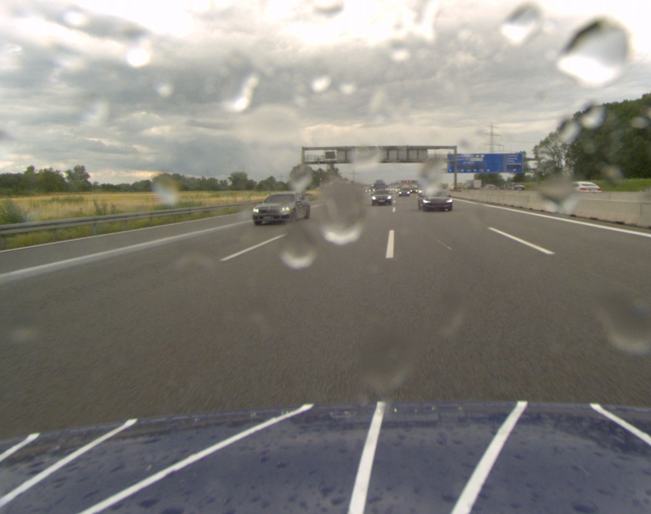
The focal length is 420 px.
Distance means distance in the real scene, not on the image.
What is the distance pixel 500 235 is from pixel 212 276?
877 centimetres

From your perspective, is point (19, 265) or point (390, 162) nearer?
point (19, 265)

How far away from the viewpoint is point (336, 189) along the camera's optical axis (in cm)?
4022

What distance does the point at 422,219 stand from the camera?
1924cm

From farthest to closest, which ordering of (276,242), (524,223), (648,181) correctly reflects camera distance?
(648,181) > (524,223) > (276,242)

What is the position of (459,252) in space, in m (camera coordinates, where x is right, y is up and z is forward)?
(3.34, 0.11, 9.95)

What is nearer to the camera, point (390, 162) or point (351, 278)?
point (351, 278)

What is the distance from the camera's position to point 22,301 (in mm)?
7702

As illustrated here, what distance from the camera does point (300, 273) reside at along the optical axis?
28.1 feet

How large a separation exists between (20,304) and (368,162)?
2656 inches

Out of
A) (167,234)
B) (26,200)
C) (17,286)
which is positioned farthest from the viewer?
(26,200)

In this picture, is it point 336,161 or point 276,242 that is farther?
point 336,161

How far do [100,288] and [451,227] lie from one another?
37.8 ft

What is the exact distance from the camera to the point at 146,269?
9.96 meters

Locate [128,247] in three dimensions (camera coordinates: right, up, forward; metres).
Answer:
(-5.99, 0.39, 14.13)

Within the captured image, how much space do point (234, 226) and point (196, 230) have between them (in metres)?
1.73

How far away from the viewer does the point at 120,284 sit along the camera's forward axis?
857 centimetres

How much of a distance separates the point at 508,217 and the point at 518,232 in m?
6.03

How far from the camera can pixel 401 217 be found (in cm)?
2127

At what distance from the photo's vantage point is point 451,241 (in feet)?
39.0

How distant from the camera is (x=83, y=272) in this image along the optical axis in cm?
1020

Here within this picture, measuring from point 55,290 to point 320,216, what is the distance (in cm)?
1791

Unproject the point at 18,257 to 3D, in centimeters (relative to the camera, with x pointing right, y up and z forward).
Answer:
(-854, 14, 1334)
